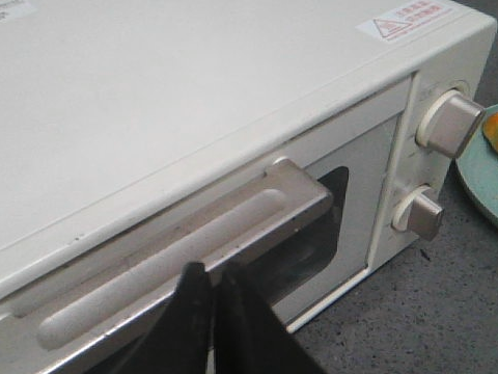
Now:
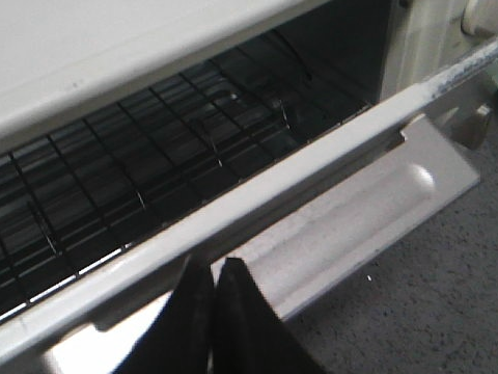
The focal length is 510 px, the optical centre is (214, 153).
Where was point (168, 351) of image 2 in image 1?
on the gripper
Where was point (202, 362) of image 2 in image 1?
on the gripper
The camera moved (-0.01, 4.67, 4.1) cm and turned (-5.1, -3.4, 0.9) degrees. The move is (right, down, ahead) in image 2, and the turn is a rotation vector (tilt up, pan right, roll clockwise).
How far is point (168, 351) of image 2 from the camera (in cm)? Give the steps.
In image 1: it moves with the camera, so can't triangulate
Estimated depth ≈ 7.6 cm
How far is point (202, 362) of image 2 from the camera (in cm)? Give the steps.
In image 1: it moves with the camera, so can't triangulate
Estimated depth ≈ 7.7 cm
